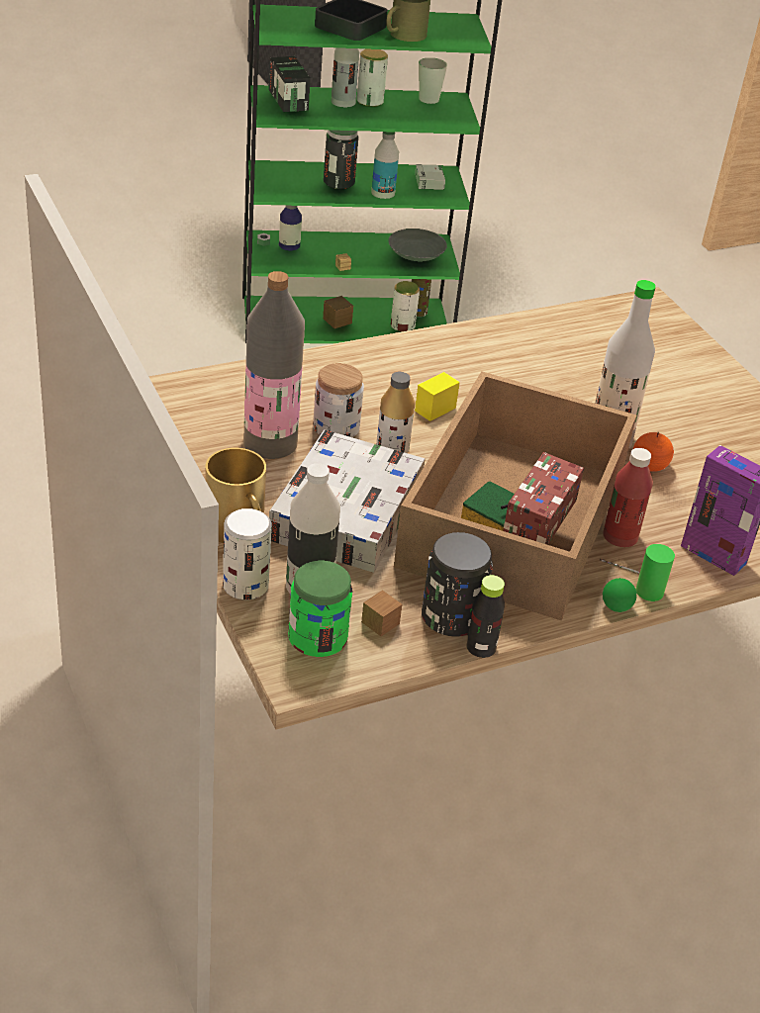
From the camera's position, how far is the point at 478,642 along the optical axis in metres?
2.01

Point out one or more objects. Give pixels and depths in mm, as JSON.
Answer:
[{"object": "block", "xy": [436, 396], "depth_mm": 2416}]

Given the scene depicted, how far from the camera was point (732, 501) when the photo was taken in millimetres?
2140

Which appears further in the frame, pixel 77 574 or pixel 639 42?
pixel 639 42

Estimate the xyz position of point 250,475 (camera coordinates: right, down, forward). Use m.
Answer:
(-0.194, -0.047, 2.179)

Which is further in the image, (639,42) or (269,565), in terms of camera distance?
(639,42)

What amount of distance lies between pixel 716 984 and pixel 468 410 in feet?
3.42

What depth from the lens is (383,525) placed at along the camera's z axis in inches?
84.03

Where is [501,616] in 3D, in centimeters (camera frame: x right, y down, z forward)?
(16.6, 15.1, 198.6)

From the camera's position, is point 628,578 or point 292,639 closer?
point 292,639

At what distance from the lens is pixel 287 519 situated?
2136 mm

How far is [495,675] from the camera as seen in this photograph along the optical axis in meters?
2.91

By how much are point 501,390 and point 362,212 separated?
2121mm

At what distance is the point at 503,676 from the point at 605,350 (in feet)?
2.28

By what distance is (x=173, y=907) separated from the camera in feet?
7.44

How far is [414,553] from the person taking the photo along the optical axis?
2.12 meters

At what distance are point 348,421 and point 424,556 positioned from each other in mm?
335

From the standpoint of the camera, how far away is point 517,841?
2.60 meters
